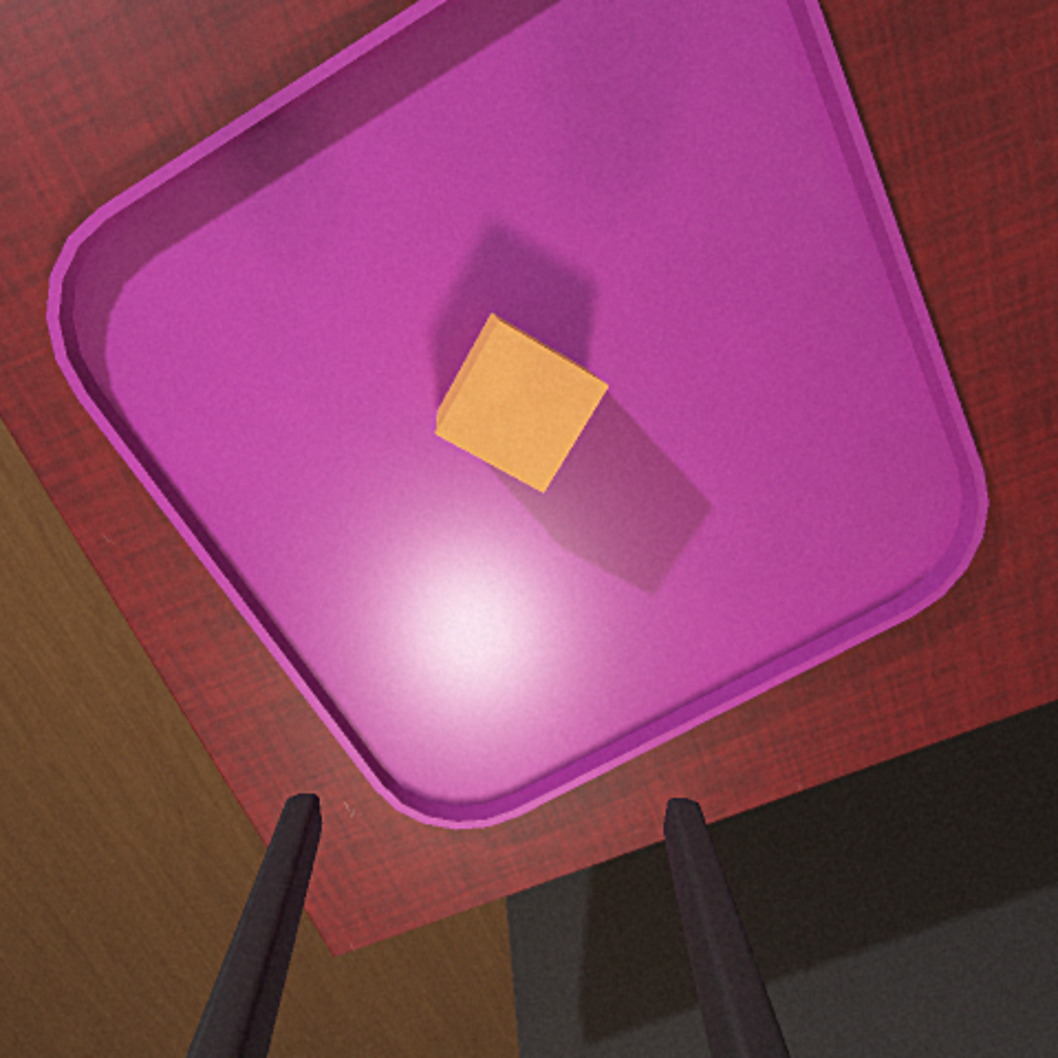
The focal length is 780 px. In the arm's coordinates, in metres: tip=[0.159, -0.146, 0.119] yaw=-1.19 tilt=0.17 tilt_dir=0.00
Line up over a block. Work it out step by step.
Block: at (519, 404)
Spot straight below the gripper: (471, 541)
Error right in the image ≈ 0.013 m
Error up in the image ≈ 0.059 m
Image right, in the arm's axes = (cos(yaw), sin(yaw)) = (cos(-1.19), sin(-1.19)) = (0.372, -0.928)
Image up, in the arm's axes = (-sin(yaw), cos(yaw)) = (0.928, 0.372)
Move = error right × image right + error up × image up = 0.013 × (0.372, -0.928) + 0.059 × (0.928, 0.372) = (0.060, 0.010) m
Target = tip + move = (0.159, -0.146) + (0.060, 0.010) = (0.219, -0.136) m
Distance to move = √(0.060² + 0.010²) = 0.061 m
Lined up to begin with (within 0.02 m)? 0.061 ≥ 0.02, so no
